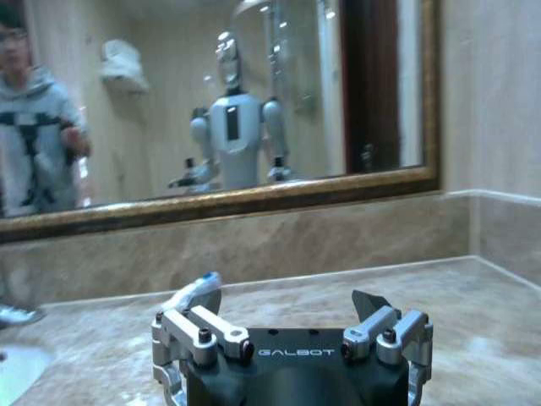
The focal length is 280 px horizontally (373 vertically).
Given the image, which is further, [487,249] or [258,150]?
[258,150]

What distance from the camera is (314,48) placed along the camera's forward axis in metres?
2.473

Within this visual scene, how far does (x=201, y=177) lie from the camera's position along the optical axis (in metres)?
1.443

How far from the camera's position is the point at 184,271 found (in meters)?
0.689

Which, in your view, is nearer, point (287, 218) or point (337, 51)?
point (287, 218)

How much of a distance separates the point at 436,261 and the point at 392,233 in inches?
4.80

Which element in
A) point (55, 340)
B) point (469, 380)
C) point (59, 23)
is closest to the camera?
point (469, 380)

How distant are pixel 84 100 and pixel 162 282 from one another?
6.481 ft

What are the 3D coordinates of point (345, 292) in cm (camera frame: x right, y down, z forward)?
(15.6, 13.1, 59.3)

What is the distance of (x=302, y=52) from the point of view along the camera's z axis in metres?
2.423

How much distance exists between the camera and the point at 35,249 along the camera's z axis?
0.690m

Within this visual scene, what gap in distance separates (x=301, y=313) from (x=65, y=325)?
511 millimetres

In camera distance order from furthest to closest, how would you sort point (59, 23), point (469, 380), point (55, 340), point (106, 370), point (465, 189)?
point (59, 23)
point (465, 189)
point (55, 340)
point (106, 370)
point (469, 380)

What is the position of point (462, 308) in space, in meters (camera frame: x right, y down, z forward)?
(0.338, 0.129, 0.488)

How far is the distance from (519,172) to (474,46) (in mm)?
249

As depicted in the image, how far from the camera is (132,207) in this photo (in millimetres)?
655

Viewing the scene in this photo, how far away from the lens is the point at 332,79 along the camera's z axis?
2.227m

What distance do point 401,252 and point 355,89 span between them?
1281 millimetres

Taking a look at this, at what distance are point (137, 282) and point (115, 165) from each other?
2.084 metres

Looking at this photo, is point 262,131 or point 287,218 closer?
point 287,218

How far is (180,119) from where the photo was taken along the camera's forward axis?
304.6 centimetres

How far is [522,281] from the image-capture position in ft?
1.800

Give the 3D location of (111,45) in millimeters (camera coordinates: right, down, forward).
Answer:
(-1397, -1077, 2367)
